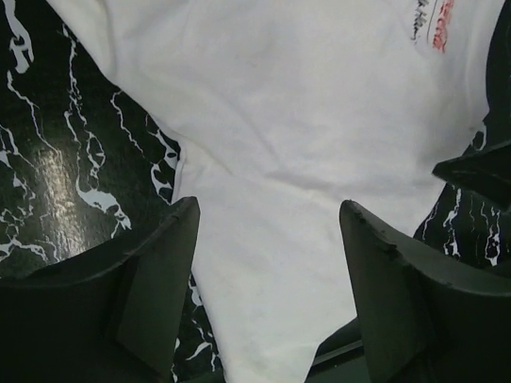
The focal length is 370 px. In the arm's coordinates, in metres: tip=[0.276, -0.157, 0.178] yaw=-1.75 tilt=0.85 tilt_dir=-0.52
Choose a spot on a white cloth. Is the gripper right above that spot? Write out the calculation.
White cloth: pixel (269, 45)
Going straight down, the gripper lands at: (199, 167)
Error right in the picture ≈ 0.058 m
Error up in the picture ≈ 0.104 m
Picture right, in the arm's axes = (cos(yaw), sin(yaw)) = (cos(-1.75), sin(-1.75)) = (-0.178, -0.984)
Picture up, in the arm's axes = (-sin(yaw), cos(yaw)) = (0.984, -0.178)
Move = error right × picture right + error up × picture up = 0.058 × (-0.178, -0.984) + 0.104 × (0.984, -0.178) = (0.092, -0.076) m
Target = tip + move = (0.276, -0.157) + (0.092, -0.076) = (0.368, -0.233) m
Distance to move = √(0.092² + (-0.076)²) = 0.119 m
Lined up (within 0.02 m)? 0.119 ≥ 0.02, so no
